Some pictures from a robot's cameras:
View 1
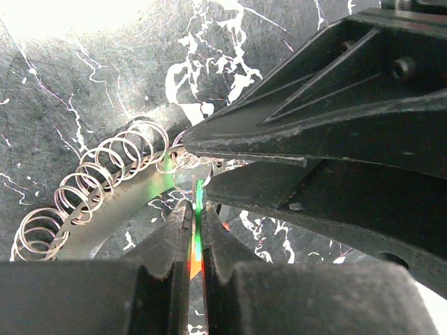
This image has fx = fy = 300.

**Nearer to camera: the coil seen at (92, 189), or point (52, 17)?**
point (52, 17)

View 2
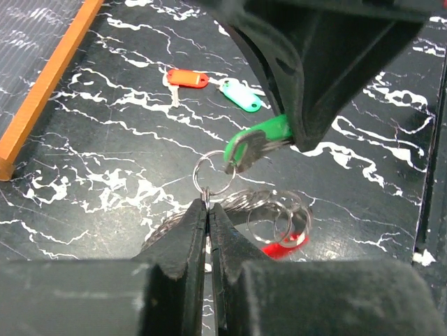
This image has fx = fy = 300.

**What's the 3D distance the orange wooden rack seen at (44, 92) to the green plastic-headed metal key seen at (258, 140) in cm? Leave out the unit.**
28.1

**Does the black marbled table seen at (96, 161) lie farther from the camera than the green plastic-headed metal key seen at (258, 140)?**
Yep.

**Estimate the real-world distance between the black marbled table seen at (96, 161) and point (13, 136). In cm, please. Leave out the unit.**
8.3

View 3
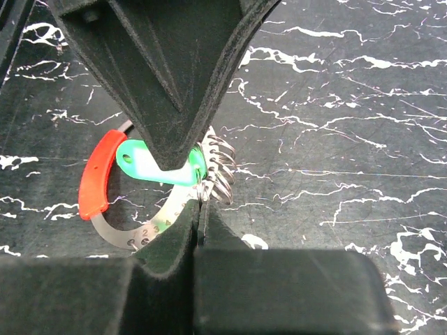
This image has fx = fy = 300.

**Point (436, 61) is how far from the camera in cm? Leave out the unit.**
31.8

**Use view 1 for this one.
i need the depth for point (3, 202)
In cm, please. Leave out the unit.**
13.8

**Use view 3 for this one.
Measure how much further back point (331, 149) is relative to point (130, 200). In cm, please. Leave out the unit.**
3.9

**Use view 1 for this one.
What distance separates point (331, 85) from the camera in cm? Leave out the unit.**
10.6

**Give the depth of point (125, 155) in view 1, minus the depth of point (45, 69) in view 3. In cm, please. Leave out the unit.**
-9.9

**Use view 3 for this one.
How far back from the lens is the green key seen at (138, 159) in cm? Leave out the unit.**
15.2

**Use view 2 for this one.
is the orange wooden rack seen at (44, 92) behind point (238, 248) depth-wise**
Yep.

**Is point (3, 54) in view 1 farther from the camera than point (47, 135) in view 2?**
Nope.

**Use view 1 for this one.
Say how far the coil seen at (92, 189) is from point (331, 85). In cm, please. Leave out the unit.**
12.4

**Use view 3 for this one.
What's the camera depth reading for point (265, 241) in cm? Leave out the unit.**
21.4

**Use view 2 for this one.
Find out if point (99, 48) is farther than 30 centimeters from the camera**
Yep.

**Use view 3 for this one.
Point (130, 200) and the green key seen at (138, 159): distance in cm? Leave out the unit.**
7.4

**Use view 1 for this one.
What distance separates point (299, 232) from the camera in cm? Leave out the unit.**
24.7

